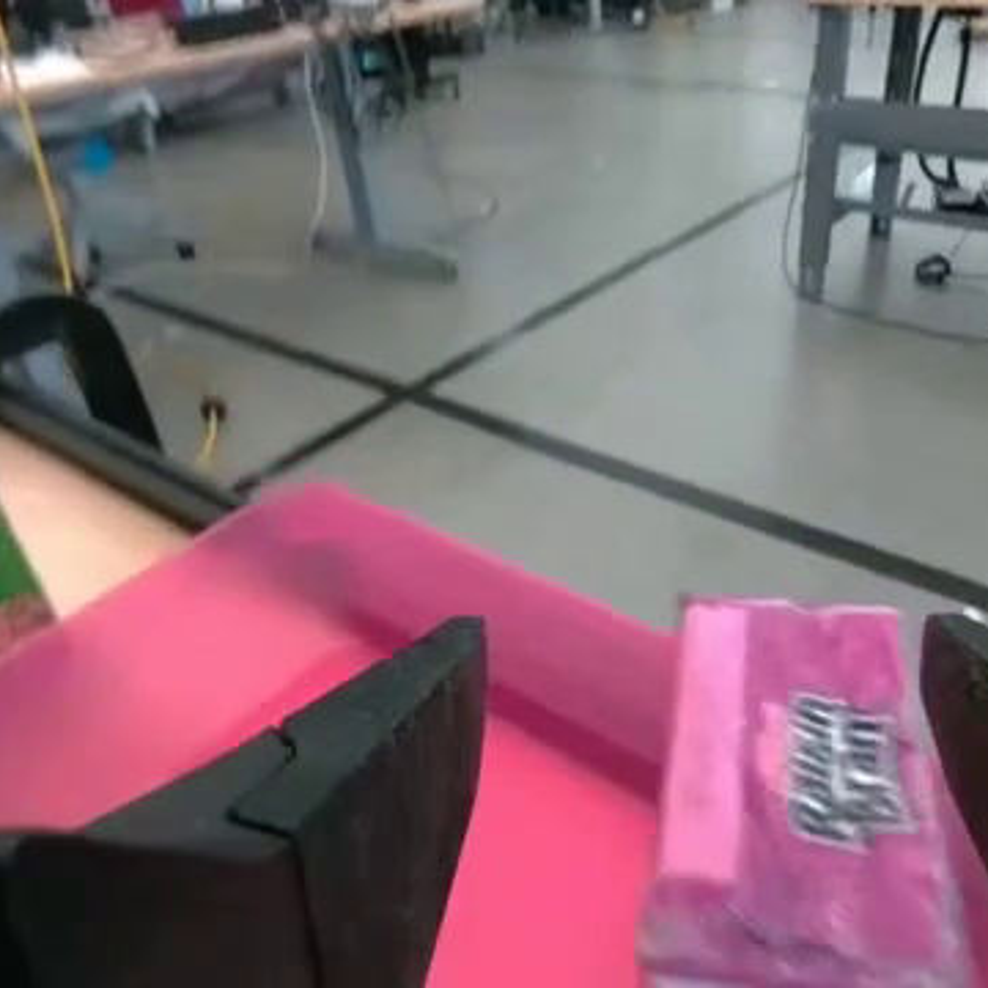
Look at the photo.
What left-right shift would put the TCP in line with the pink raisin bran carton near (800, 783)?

0.6 inches to the right

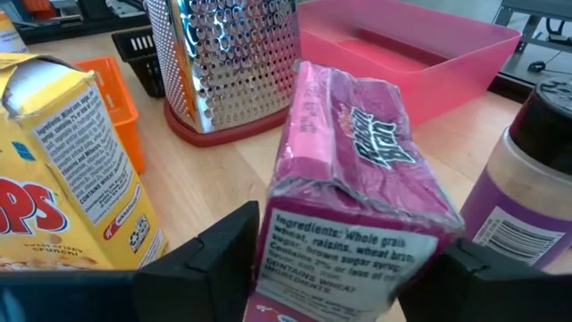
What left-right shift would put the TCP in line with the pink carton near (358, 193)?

0.2 inches to the right

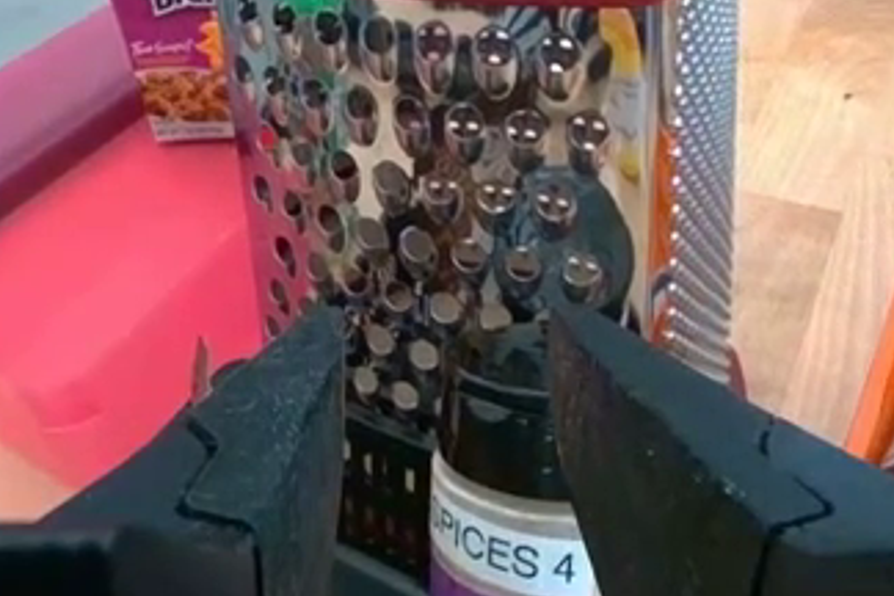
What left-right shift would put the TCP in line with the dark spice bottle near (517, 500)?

0.8 inches to the right

